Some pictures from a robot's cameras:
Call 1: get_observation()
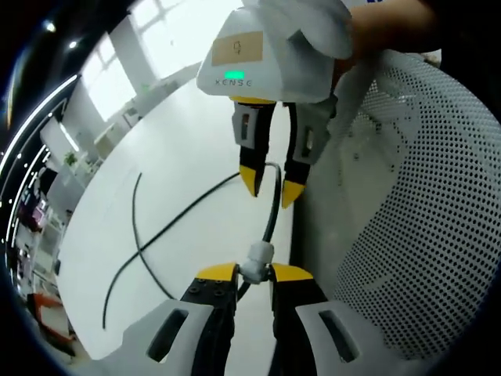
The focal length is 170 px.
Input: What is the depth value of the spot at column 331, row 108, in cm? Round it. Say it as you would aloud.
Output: Ten centimetres.
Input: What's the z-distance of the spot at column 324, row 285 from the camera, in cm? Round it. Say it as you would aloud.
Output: Seventeen centimetres.
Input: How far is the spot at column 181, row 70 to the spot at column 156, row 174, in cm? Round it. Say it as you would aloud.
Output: Two hundred sixty-one centimetres.
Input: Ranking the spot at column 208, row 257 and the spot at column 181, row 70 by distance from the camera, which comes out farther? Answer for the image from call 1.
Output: The spot at column 181, row 70.
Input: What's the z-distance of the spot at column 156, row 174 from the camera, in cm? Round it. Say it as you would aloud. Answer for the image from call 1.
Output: Forty-two centimetres.
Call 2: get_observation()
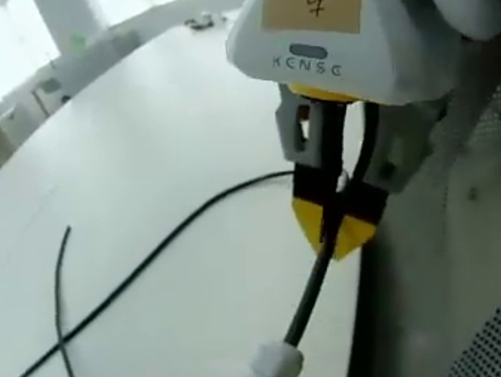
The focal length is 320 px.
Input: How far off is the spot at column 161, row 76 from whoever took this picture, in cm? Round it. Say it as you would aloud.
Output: Ninety centimetres.
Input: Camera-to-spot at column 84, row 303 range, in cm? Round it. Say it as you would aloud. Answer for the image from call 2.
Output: Thirty centimetres.
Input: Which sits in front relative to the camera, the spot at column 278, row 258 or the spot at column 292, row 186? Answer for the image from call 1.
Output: The spot at column 292, row 186.
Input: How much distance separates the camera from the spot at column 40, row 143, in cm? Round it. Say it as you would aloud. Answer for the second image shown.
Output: Eighty-eight centimetres.
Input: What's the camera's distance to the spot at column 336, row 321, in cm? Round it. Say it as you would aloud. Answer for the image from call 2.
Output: Twenty-two centimetres.
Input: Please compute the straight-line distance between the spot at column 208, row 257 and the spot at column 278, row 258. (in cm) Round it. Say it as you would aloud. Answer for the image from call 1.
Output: Eleven centimetres.
